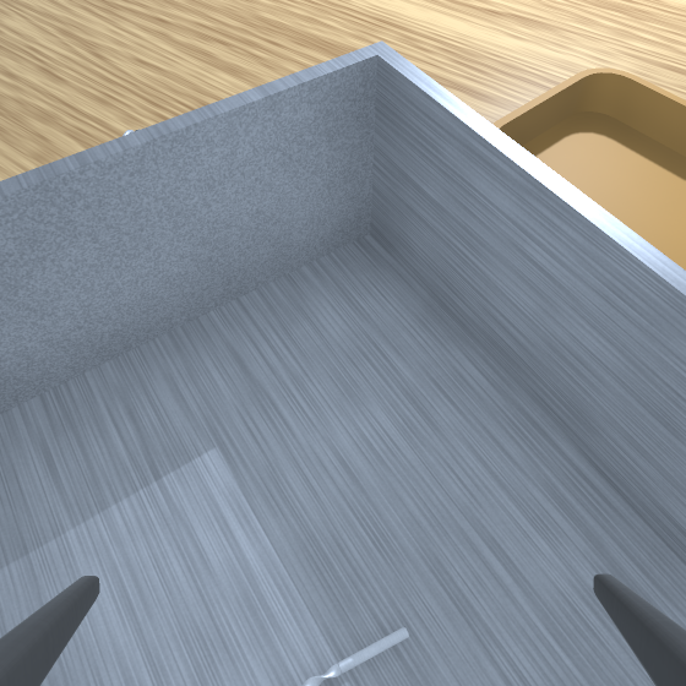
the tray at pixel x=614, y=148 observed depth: 11.3 in
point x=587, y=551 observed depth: 7.0 in
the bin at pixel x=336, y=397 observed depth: 8.2 in
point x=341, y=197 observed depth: 8.9 in
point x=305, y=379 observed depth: 8.4 in
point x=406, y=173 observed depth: 8.1 in
